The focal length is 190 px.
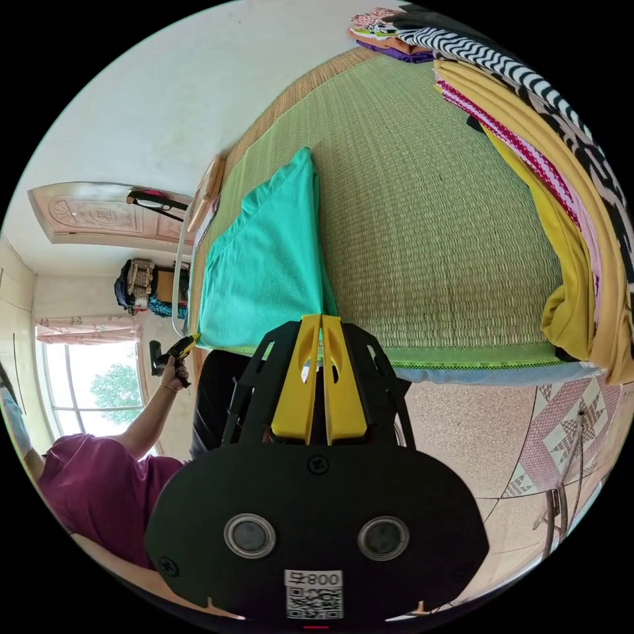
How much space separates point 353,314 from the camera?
10.03 inches

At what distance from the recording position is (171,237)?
1689 mm

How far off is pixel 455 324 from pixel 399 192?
0.193 m

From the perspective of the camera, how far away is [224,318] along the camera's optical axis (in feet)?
1.652

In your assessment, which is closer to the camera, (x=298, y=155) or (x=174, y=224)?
(x=298, y=155)

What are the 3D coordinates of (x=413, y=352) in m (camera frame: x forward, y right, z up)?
(0.198, 0.106, -0.036)

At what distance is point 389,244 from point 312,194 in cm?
18.6

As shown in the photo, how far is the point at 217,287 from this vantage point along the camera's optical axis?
22.30 inches

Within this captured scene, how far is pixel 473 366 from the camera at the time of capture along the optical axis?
15.4 cm

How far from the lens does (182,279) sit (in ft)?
7.326

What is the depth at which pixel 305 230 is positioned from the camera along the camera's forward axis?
29.0 centimetres

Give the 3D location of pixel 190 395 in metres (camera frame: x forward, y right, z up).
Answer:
(2.883, -2.502, -1.400)

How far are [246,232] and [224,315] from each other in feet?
0.813

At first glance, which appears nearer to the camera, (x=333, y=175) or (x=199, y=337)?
(x=333, y=175)

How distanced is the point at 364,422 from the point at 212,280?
0.734 metres

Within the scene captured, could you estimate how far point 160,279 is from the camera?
80.35 inches

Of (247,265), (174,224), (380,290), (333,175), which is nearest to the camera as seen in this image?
(380,290)

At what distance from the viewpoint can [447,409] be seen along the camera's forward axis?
657 millimetres

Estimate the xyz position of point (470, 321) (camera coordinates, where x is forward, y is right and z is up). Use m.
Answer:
(0.157, 0.156, 0.000)

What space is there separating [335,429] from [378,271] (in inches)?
8.38

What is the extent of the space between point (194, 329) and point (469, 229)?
3.808 feet

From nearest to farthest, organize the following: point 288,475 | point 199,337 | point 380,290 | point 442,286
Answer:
point 288,475
point 442,286
point 380,290
point 199,337

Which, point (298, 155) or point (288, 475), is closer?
point (288, 475)
